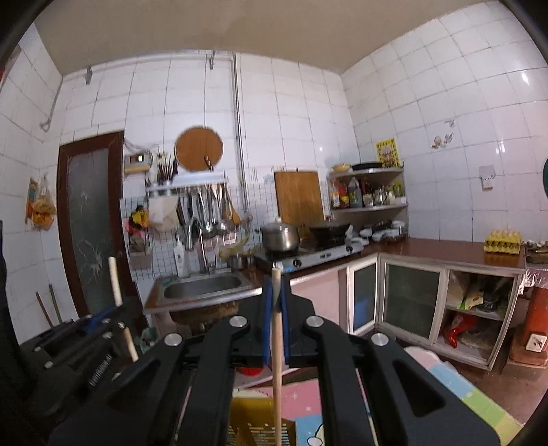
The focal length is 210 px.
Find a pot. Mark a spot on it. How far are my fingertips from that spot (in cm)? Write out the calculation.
Where the fingertips would meet: at (276, 283), depth ≈ 12.9 cm
Pot: at (280, 237), depth ≈ 128.6 cm
Forward = object depth − fingertip depth = 128.6 − 12.9 = 115.7 cm
Right of the fingertips ≈ 3.6 cm
Down from the fingertips ≈ 3.8 cm
Total distance = √(forward² + right² + down²) = √(115.7² + 3.6² + 3.8²) = 115.8 cm
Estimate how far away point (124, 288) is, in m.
1.223
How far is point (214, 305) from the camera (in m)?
1.005
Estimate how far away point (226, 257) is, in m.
1.486
